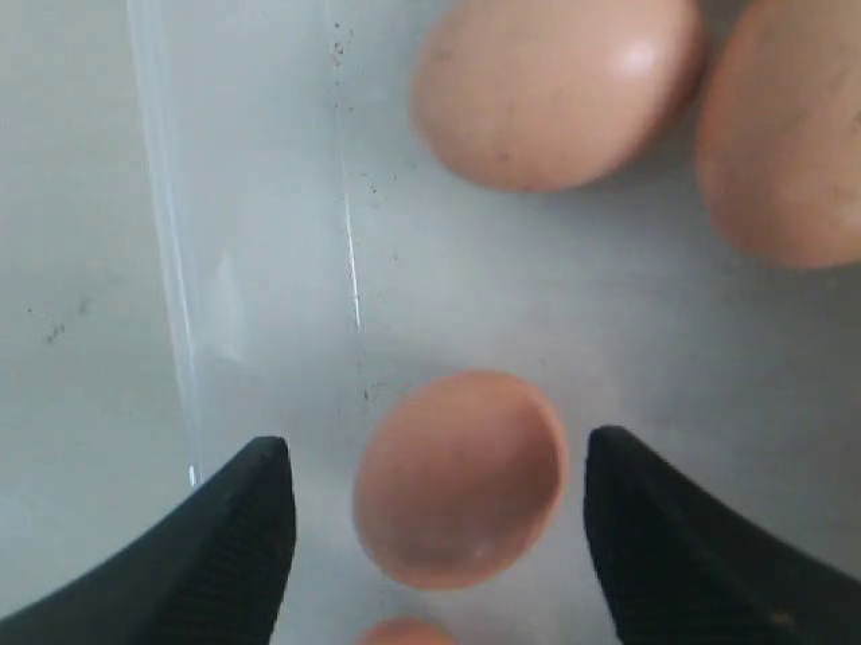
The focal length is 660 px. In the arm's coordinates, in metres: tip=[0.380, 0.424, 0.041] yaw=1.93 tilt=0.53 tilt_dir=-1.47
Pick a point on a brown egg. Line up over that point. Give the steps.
Brown egg: at (458, 477)
Spot straight below the gripper: (480, 442)
Offset right in the picture ≈ -0.002 m
Offset up in the picture ≈ -0.007 m
Picture right, in the arm's axes = (cos(yaw), sin(yaw)) = (cos(1.93), sin(1.93)) = (-0.352, 0.936)
Picture up, in the arm's axes = (-sin(yaw), cos(yaw)) = (-0.936, -0.352)
Move = offset right · picture right + offset up · picture up = -0.002 · (-0.352, 0.936) + (-0.007) · (-0.936, -0.352) = (0.007, 0.001) m
New position = tip + move = (0.380, 0.424) + (0.007, 0.001) = (0.387, 0.425) m
Length of the move = √(0.007² + 0.001²) = 0.007 m
Already lined up (within 0.02 m)? 0.007 < 0.02, so yes
